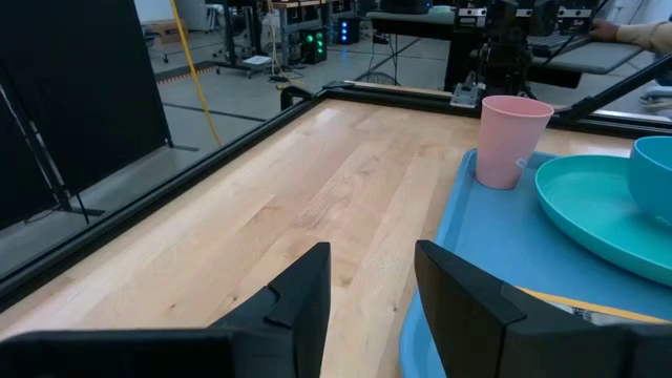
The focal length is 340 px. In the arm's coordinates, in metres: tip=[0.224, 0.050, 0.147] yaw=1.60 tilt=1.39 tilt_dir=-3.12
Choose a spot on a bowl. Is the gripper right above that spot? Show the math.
Bowl: pixel (649, 164)
Where the gripper would land: below the picture
Gap right in the picture ≈ 0.315 m
Gap up in the picture ≈ 0.232 m
Picture right, in the arm's axes = (cos(yaw), sin(yaw)) = (cos(1.60), sin(1.60)) = (-0.029, 1.000)
Picture up, in the arm's axes = (-sin(yaw), cos(yaw)) = (-1.000, -0.029)
Move = gap right × picture right + gap up × picture up = 0.315 × (-0.029, 1.000) + 0.232 × (-1.000, -0.029) = (-0.241, 0.308) m
Target = tip + move = (0.224, 0.050) + (-0.241, 0.308) = (-0.017, 0.358) m
Distance to move = √((-0.241)² + 0.308²) = 0.391 m
Lined up (within 0.02 m)? 0.391 ≥ 0.02, so no
